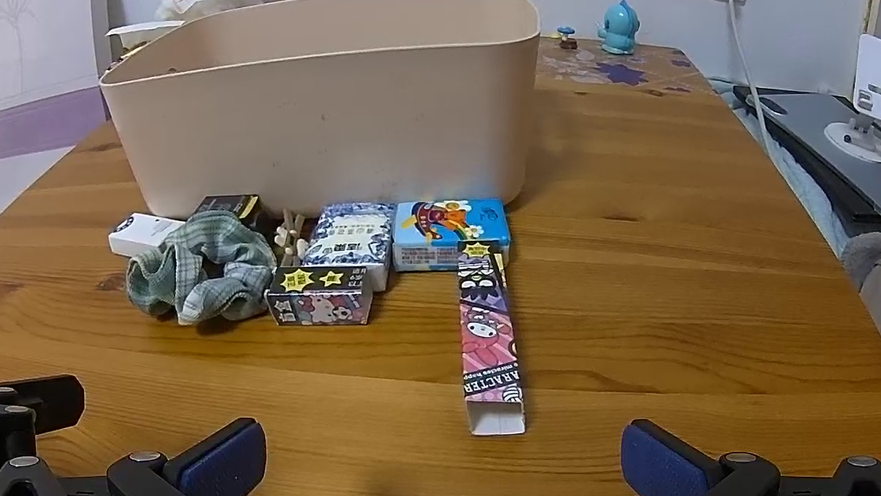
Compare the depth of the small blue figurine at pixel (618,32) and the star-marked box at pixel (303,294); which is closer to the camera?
the star-marked box
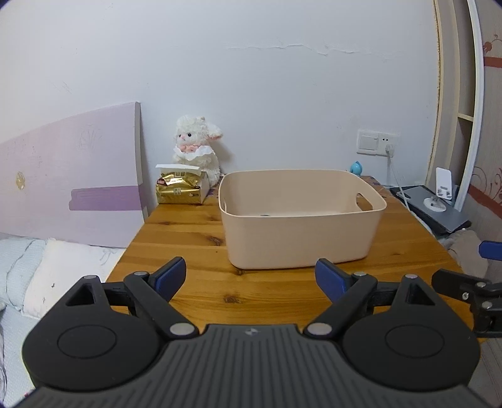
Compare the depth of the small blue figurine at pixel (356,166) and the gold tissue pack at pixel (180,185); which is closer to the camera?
the gold tissue pack
